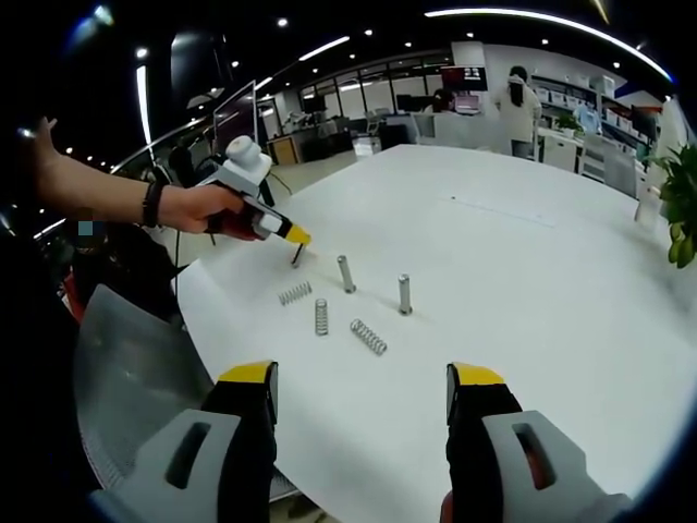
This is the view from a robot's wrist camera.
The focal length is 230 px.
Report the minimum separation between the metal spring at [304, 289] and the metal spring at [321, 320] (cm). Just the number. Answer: 3.1
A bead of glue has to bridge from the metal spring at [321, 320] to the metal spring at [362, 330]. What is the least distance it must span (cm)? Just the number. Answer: 2.9
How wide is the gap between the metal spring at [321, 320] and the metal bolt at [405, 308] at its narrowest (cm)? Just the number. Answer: 9.1
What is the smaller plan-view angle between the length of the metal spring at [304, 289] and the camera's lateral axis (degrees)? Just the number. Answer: 29
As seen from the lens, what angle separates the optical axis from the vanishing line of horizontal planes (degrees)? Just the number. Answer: 37
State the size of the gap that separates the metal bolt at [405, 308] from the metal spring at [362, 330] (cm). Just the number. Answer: 4.4
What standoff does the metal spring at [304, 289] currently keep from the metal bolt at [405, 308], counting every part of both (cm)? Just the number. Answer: 13.9
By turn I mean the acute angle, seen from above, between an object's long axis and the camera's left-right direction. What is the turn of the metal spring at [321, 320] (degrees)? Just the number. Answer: 86
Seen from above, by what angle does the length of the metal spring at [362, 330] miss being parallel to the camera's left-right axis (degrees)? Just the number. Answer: 55
